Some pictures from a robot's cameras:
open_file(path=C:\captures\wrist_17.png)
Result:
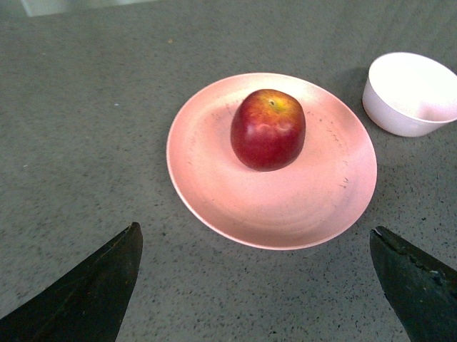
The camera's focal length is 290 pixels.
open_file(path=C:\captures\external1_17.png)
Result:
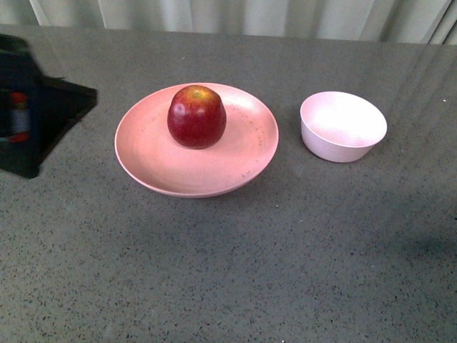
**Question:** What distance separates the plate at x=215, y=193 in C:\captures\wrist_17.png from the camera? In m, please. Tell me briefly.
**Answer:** Estimated at 0.303 m.

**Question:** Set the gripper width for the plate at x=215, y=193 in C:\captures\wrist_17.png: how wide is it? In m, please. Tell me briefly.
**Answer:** About 0.220 m.

